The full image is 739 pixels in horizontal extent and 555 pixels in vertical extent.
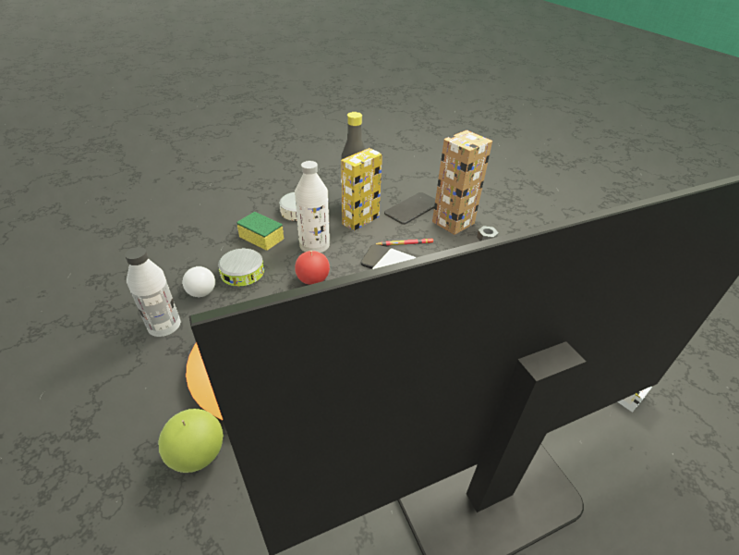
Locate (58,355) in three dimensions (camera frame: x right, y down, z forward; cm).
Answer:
(-51.1, 12.8, 72.7)

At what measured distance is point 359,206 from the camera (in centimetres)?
99.1

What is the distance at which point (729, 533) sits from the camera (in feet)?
1.802

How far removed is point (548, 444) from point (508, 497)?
11.2 centimetres

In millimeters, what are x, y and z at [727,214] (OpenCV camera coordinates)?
(311, -55, 384)

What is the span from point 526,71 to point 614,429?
1.821 meters

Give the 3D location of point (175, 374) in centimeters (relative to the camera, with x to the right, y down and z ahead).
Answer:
(-30.9, 15.4, 70.6)

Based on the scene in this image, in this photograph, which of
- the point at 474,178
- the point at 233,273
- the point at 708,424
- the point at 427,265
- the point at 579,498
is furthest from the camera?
the point at 474,178

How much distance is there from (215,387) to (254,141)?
124.5 cm

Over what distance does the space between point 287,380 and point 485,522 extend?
40.0 centimetres

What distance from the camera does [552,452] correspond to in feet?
2.044

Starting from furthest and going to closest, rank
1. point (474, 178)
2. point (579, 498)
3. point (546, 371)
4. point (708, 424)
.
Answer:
1. point (474, 178)
2. point (708, 424)
3. point (579, 498)
4. point (546, 371)

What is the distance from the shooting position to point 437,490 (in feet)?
1.866

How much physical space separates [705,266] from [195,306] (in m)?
0.761

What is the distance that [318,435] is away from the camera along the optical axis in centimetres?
33.7

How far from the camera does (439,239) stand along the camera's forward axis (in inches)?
39.59

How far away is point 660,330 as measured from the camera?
49.2 centimetres

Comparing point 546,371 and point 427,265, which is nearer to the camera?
point 427,265

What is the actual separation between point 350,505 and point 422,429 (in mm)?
119

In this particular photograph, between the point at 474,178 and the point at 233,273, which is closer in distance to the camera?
the point at 233,273

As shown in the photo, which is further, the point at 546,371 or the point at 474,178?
the point at 474,178

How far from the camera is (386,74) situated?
1924 mm

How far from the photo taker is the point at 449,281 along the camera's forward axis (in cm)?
28.6
